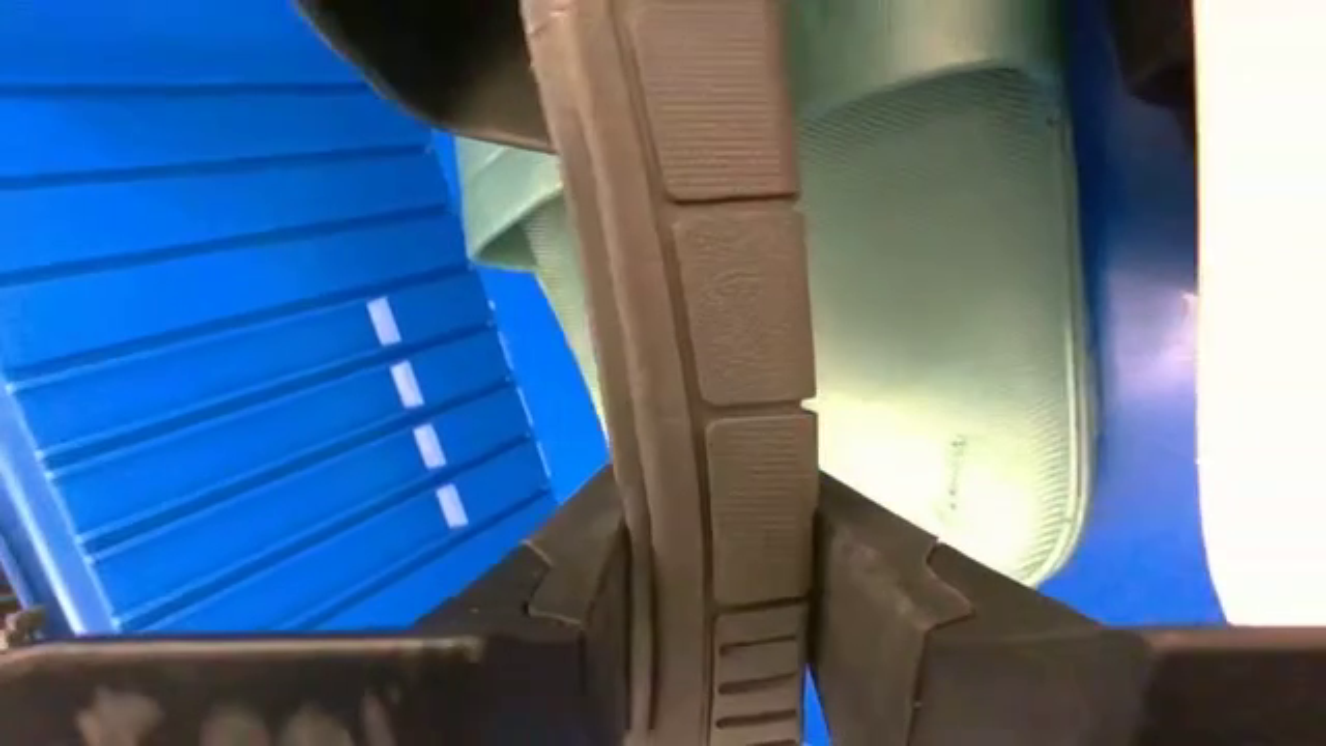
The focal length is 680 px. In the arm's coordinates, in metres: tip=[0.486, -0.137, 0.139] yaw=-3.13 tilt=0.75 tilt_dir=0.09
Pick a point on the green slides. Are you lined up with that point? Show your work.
Green slides: pixel (943, 311)
Where the gripper would land if it went straight down: (960, 331)
Error right in the picture ≈ -0.006 m
Error up in the picture ≈ 0.004 m
Picture right, in the arm's axes = (cos(yaw), sin(yaw)) = (cos(-3.13), sin(-3.13)) = (-1.000, -0.012)
Picture up, in the arm's axes = (-sin(yaw), cos(yaw)) = (0.012, -1.000)
Move = error right × picture right + error up × picture up = -0.006 × (-1.000, -0.012) + 0.004 × (0.012, -1.000) = (0.006, -0.004) m
New position = tip + move = (0.486, -0.137) + (0.006, -0.004) = (0.492, -0.141) m
Distance to move = √(0.006² + (-0.004)²) = 0.007 m
Lined up (within 0.02 m)? 0.007 < 0.02, so yes
